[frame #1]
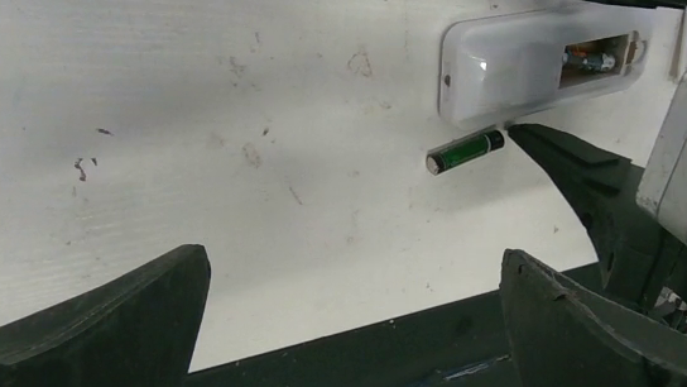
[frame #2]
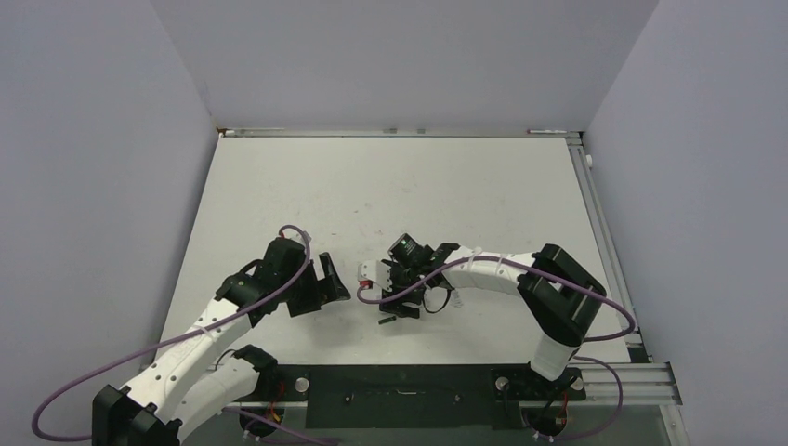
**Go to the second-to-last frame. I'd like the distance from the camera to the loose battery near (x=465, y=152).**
about 273 mm

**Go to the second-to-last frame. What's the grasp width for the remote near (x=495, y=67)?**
about 47 mm

